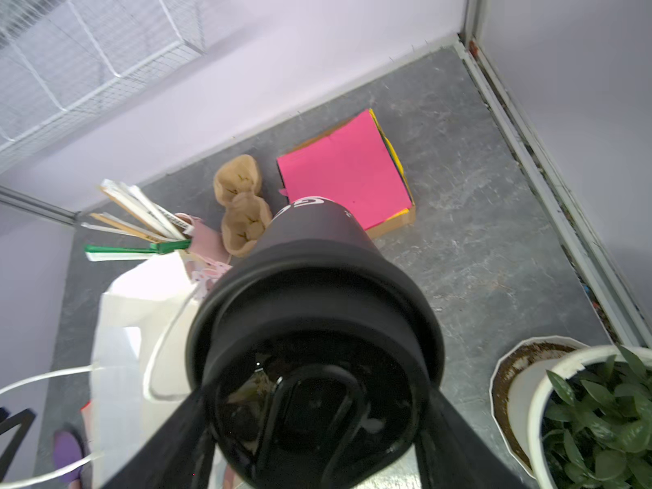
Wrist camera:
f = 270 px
Query: Could you figure out which of the point at x=380, y=157 and the point at x=252, y=470 is farther away?
[A] the point at x=380, y=157
[B] the point at x=252, y=470
Result: A
Query: Which is more close to camera, the point at x=483, y=416 or the point at x=341, y=198?
[A] the point at x=483, y=416
[B] the point at x=341, y=198
Result: A
Query: Along the viewing direction, how far away is the point at x=451, y=450?
[A] 15 cm
[B] 8 cm
Result: B
Query: what is distance of the point at x=180, y=195 to the camera
[A] 226 cm
[B] 124 cm
[C] 38 cm
[D] 68 cm
Result: D
Query: Tell me the distance between the camera and the point at x=504, y=225.
[A] 72 cm
[B] 45 cm
Result: B
